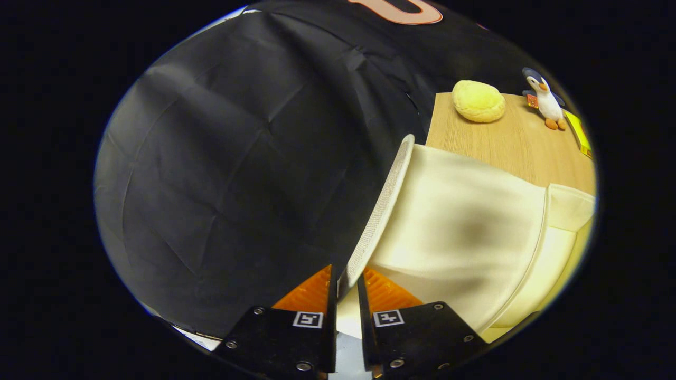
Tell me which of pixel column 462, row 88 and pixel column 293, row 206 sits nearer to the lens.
pixel column 462, row 88
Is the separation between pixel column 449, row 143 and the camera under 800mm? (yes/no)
yes
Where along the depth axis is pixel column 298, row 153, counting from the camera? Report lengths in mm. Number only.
618
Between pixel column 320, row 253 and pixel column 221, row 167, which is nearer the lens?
pixel column 221, row 167
